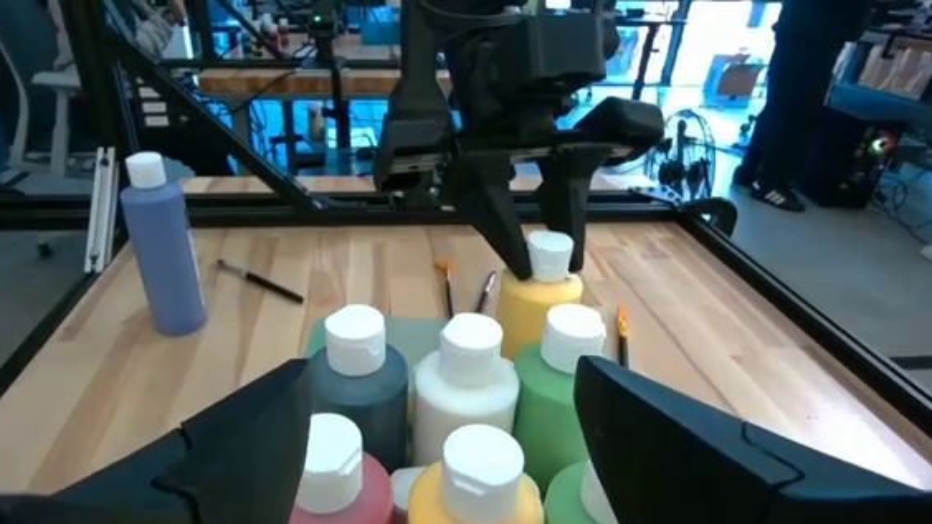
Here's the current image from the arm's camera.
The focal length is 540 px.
Q: to reach the yellow bottle at pixel x=476, y=511 the gripper should move how much each direction in its frame
A rough figure will do.
A: Right: 1 centimetre, down: 7 centimetres, forward: 4 centimetres.
Q: How far must the jaws travel forward to reach the level of the lavender-blue bottle at pixel x=152, y=197? A rough figure will do.
A: 34 centimetres.
Q: From the jaws, how far left or right is the lavender-blue bottle at pixel x=152, y=197? A rough figure will do.
A: Left: 22 centimetres.
